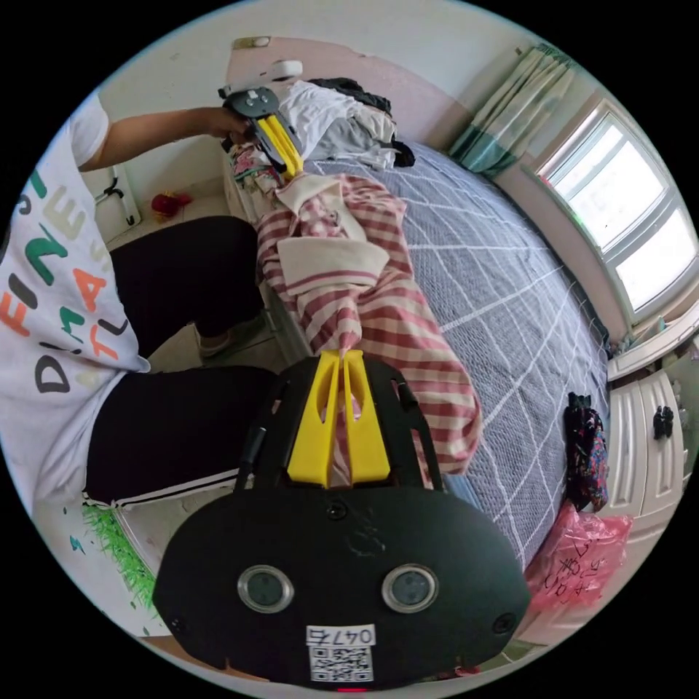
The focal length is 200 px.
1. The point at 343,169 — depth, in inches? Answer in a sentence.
The estimated depth of the point at 343,169 from the camera is 15.6in.
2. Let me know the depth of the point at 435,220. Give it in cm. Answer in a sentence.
From the viewpoint of this photo, the point at 435,220 is 44.5cm away.
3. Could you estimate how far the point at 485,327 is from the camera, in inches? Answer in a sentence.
The z-distance from the camera to the point at 485,327 is 13.8in.
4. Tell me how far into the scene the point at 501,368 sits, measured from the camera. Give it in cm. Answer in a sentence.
The distance between the lens and the point at 501,368 is 32.6cm.
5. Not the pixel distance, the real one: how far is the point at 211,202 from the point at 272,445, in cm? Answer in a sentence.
The distance separating the point at 211,202 and the point at 272,445 is roughly 136.5cm.
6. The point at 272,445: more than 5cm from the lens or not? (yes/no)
yes
